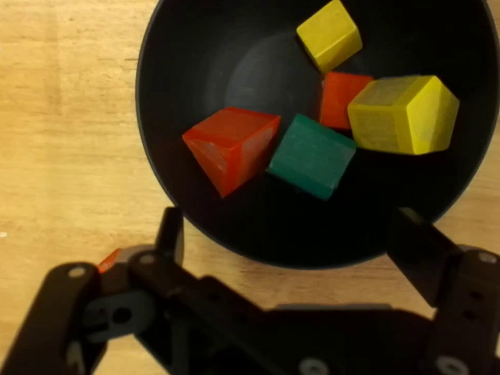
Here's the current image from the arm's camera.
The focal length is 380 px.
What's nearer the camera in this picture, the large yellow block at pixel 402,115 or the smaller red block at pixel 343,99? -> large yellow block
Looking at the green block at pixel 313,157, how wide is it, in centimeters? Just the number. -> 4.0
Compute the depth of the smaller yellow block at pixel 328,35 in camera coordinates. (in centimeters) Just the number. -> 21.7
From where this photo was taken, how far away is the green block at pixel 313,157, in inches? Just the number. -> 8.7
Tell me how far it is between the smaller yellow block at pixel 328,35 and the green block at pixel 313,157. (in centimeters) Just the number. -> 6.9
